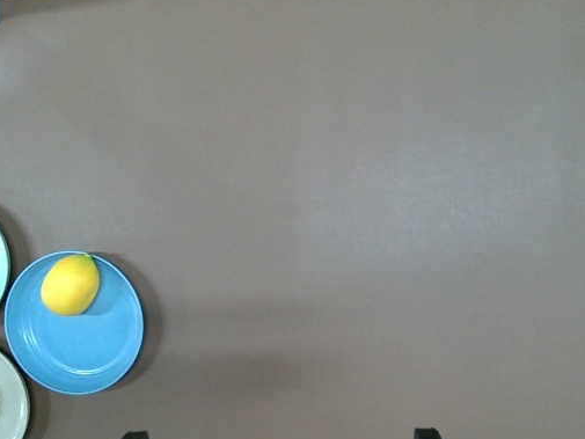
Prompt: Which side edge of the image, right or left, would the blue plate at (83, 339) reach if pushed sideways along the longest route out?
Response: right

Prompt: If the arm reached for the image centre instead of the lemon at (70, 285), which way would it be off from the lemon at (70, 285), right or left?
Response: right

